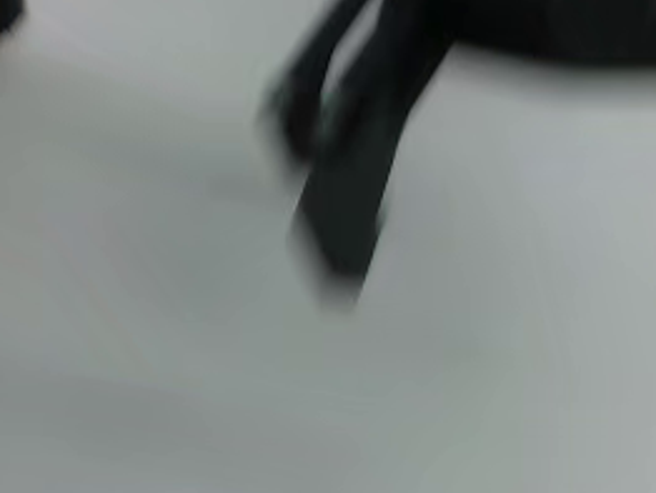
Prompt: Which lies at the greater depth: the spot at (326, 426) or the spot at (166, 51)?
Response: the spot at (166, 51)

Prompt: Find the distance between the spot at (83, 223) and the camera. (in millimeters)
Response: 457 mm

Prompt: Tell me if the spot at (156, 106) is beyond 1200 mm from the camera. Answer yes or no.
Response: no

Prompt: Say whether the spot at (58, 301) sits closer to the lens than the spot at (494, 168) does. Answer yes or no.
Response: yes

